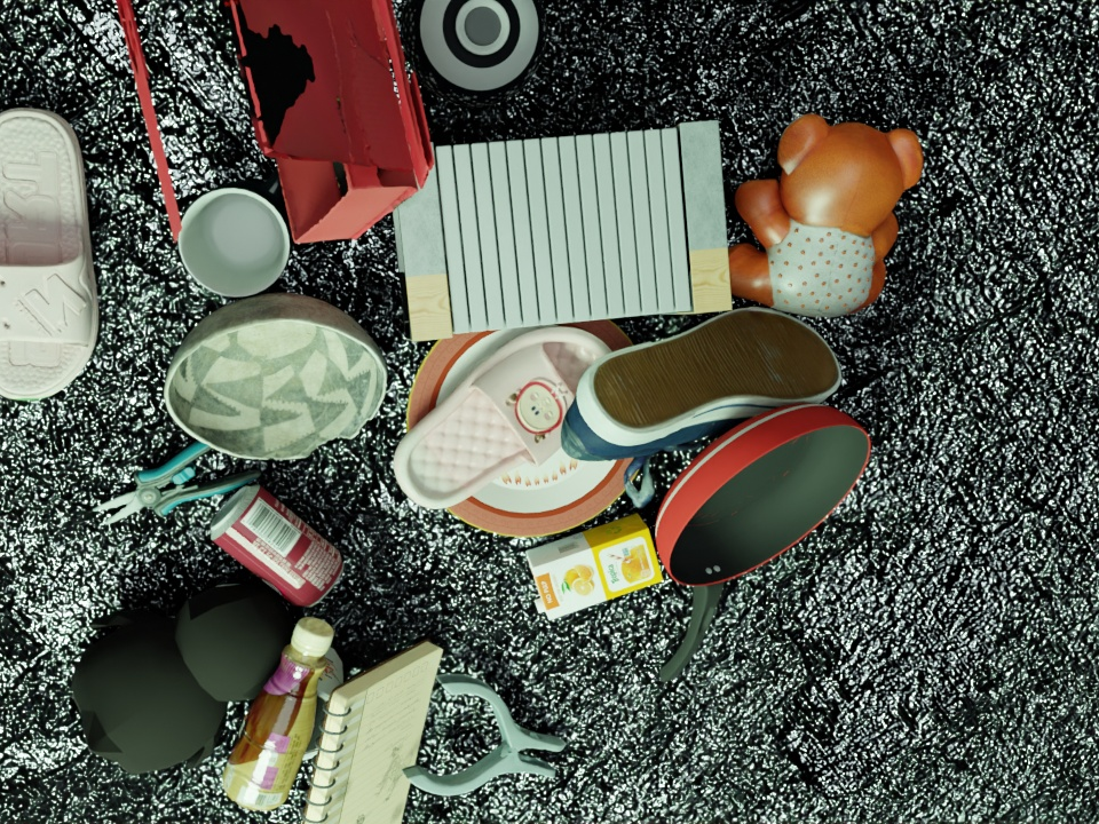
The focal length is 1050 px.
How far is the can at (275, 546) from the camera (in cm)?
94.6
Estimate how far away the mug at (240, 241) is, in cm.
84.8
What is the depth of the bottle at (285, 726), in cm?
89.4
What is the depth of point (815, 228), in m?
0.88
